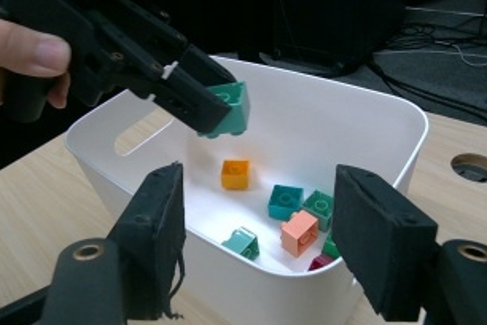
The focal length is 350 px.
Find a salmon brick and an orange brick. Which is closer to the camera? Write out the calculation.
Salmon brick: at (299, 231), depth ≈ 32.4 cm
Orange brick: at (234, 172), depth ≈ 40.8 cm
Comparison: 32.4 < 40.8
Closer to the camera: salmon brick
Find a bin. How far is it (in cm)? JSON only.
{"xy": [370, 112], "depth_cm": 28.4}
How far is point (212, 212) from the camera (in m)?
0.398
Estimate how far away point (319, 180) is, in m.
0.372
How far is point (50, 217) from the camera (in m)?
0.437
